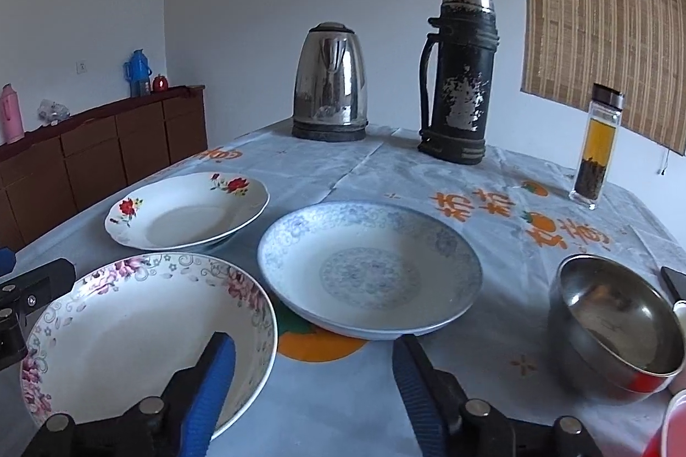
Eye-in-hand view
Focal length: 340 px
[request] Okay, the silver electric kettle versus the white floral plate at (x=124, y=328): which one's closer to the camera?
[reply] the white floral plate
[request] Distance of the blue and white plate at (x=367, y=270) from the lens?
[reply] 28.0 centimetres
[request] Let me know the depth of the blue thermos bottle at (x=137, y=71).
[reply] 198.9 centimetres
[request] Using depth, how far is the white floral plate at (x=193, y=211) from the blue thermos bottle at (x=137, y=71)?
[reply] 236.6 centimetres
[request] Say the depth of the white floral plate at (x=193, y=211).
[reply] 37.2 centimetres
